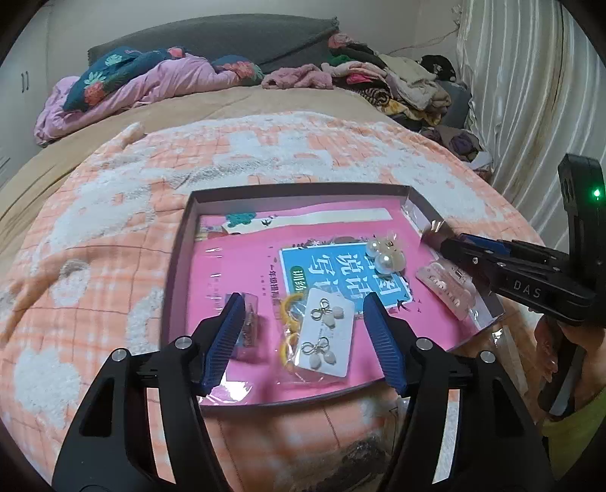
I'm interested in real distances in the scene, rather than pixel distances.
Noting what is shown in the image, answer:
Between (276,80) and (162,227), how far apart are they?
1.165 meters

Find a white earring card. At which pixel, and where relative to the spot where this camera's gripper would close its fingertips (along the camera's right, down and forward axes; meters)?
(328, 333), offset (0.019, 0.031, 0.026)

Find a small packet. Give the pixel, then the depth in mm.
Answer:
(250, 326), 159 mm

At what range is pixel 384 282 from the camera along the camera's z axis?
0.227 m

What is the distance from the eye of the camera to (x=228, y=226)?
26.3cm

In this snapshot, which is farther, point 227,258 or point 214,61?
point 214,61

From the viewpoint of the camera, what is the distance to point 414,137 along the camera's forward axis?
1.984ft

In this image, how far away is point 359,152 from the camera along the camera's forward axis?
1.572 feet

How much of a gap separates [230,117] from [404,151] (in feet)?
1.681

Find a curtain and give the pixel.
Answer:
[530, 114]

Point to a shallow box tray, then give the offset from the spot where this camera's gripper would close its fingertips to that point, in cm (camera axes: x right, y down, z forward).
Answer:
(182, 242), offset (-11.6, -3.3, 7.5)

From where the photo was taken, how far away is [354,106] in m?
0.872

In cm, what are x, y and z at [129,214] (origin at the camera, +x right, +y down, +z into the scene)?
(-23.8, -3.6, 25.5)

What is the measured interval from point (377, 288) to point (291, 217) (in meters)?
0.133

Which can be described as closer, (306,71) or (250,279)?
(250,279)

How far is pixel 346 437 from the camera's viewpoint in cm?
12.2

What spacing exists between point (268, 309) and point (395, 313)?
0.117 metres

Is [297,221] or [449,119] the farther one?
[449,119]

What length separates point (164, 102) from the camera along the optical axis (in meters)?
0.870

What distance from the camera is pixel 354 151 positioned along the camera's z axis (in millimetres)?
481

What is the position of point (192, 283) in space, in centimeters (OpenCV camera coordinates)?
(-10.4, 4.1, 20.3)
